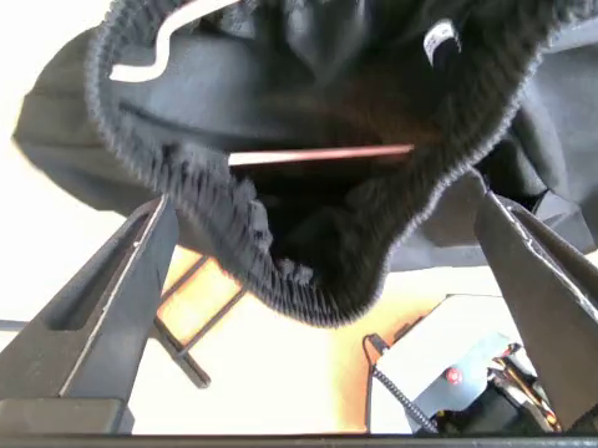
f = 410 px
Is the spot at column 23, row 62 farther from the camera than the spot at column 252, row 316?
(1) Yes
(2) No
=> 2
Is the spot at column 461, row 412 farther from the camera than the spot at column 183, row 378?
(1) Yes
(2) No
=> 2
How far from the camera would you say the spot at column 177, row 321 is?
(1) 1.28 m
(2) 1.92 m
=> 1
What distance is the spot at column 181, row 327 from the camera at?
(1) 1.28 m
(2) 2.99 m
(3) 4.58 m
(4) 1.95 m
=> 1
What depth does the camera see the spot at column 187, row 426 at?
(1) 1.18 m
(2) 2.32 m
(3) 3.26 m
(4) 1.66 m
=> 1
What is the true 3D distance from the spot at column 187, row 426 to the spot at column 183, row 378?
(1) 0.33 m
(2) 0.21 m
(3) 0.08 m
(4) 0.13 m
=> 4
